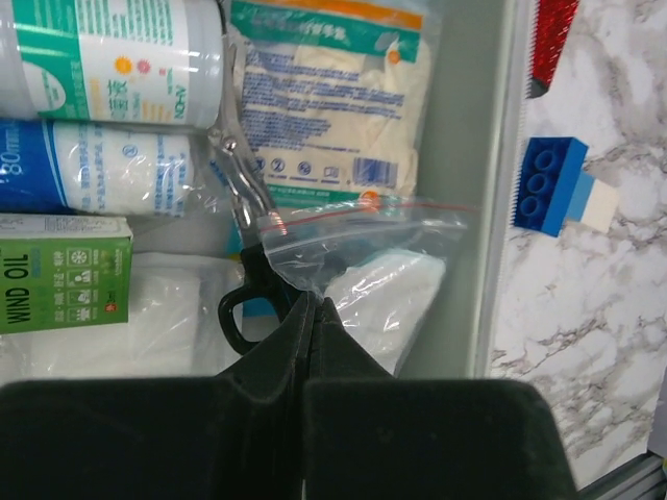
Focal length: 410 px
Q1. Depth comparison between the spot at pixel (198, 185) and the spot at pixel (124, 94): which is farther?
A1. The spot at pixel (198, 185).

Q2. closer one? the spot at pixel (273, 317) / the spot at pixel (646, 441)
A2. The spot at pixel (273, 317).

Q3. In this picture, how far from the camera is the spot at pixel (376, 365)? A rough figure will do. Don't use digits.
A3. Three inches.

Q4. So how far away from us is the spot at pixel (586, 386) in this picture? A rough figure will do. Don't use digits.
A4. Sixteen inches.

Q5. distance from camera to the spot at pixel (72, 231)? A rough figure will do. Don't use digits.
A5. Five inches.

